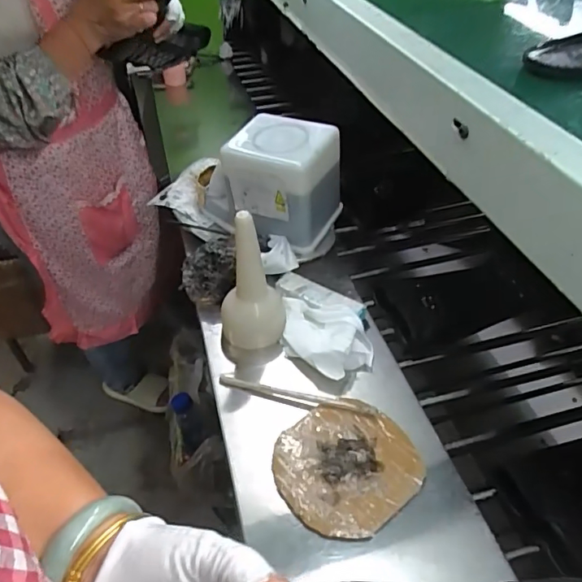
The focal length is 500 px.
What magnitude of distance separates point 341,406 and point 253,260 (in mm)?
208

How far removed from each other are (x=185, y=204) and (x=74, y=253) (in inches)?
9.68

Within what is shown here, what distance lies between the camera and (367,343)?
0.66 m

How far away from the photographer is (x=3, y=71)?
2.160ft

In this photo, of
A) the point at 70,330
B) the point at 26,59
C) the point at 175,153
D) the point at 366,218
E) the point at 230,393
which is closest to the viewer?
the point at 26,59

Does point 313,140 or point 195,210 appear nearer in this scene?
point 313,140

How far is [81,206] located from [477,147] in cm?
71.6

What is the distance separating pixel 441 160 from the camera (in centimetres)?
50.6

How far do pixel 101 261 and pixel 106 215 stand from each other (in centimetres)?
9.6

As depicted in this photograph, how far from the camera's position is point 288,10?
2.870 feet

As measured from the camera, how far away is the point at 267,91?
5.033 feet

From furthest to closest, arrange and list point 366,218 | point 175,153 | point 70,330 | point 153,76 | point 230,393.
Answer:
1. point 175,153
2. point 153,76
3. point 70,330
4. point 366,218
5. point 230,393

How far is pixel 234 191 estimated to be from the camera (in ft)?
2.57

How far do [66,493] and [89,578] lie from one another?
5.9 centimetres

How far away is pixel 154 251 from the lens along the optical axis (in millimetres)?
1123

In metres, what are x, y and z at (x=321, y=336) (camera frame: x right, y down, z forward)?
(0.038, 0.060, 0.650)

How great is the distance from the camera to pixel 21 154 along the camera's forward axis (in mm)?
806

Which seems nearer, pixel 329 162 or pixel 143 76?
pixel 329 162

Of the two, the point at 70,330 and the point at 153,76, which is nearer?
the point at 70,330

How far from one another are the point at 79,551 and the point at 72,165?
29.67 inches

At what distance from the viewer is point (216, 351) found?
2.201ft

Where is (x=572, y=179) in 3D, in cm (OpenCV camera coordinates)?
(19.3, -7.7, 35.0)

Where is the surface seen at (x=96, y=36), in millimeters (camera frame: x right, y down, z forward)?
(-278, -361, 691)
